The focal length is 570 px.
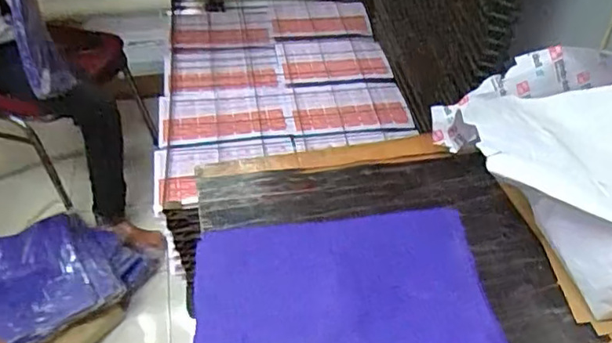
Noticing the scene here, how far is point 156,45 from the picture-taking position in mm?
2557

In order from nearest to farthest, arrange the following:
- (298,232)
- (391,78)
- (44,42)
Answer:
(298,232) < (44,42) < (391,78)

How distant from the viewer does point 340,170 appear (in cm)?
90.5

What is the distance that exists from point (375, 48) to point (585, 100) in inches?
43.36

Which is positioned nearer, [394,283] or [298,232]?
[394,283]

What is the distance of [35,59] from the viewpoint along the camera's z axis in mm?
1234

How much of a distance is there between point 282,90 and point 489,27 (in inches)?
28.71

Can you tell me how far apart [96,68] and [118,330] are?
0.79 metres

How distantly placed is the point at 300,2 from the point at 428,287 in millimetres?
1543

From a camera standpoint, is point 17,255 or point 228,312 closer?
point 228,312

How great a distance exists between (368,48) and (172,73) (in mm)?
600

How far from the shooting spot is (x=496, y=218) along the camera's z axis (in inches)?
32.44

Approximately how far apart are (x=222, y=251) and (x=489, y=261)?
36.2cm

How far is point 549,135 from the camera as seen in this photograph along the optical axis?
2.403 feet

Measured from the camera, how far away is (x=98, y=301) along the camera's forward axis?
60.73 inches

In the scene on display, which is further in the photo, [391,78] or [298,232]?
[391,78]

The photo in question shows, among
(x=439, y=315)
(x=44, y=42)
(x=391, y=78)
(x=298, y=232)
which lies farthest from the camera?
(x=391, y=78)

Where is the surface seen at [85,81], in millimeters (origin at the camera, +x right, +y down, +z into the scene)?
(-565, -230, 1601)

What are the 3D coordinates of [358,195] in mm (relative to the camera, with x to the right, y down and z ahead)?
(83, 37, 872)

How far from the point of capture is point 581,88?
33.80 inches

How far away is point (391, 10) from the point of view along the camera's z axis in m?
1.37

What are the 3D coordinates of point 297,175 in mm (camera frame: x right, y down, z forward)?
(-10, 6, 892)

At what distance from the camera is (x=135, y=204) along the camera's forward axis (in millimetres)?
1772
